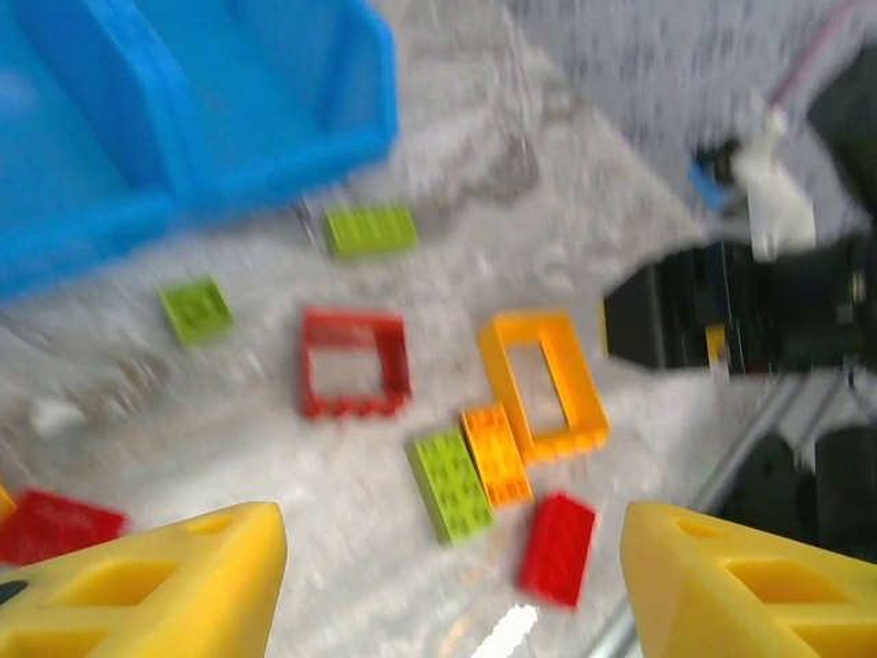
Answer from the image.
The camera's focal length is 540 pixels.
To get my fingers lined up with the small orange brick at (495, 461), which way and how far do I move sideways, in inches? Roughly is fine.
1 to the right
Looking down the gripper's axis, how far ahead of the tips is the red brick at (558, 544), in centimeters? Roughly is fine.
17
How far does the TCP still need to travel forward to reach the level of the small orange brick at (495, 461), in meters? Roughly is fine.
0.21
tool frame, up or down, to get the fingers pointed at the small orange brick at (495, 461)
down
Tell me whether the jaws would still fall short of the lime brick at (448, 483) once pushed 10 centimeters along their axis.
yes
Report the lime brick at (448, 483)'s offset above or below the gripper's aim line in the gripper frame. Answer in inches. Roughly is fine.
6 down
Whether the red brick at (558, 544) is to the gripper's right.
yes
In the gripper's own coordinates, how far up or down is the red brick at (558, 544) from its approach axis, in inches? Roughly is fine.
7 down
